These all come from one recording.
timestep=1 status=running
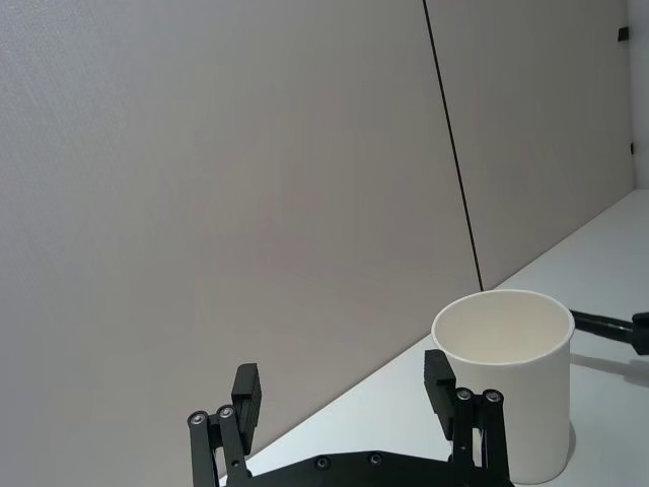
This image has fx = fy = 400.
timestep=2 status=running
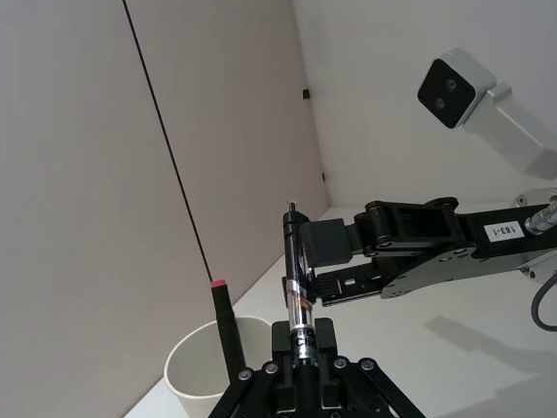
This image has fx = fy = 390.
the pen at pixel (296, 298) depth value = 7 inches
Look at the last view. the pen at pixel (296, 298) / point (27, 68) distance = 12 inches
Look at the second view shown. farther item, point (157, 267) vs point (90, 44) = Point (157, 267)
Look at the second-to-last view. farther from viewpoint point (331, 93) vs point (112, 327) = Point (331, 93)
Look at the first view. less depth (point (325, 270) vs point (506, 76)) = Point (325, 270)
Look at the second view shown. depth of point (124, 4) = 16 inches
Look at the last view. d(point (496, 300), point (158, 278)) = 15 inches
